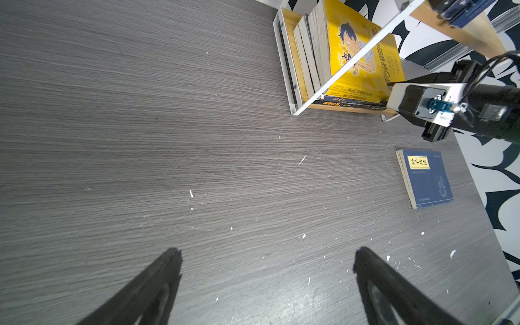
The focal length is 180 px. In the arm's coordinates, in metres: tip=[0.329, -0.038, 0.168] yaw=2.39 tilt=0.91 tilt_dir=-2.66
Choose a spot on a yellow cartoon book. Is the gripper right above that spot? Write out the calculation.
Yellow cartoon book: at (342, 31)
Spot straight below the gripper: (215, 243)
Error right in the image: about 0.160 m
Error up in the image: about 0.304 m
Image right, in the arm's axes = (cos(yaw), sin(yaw)) = (cos(2.39), sin(2.39)) = (-0.731, 0.683)
Image up, in the arm's axes = (-sin(yaw), cos(yaw)) = (-0.683, -0.731)
Move = error right * image right + error up * image up = 0.160 * (-0.731, 0.683) + 0.304 * (-0.683, -0.731) = (-0.325, -0.113) m
New position = tip + move = (0.329, -0.038) + (-0.325, -0.113) = (0.004, -0.151) m
Distance to move = sqrt((-0.325)^2 + (-0.113)^2) = 0.344 m
Lined up (within 0.02 m)? 0.344 >= 0.02, so no
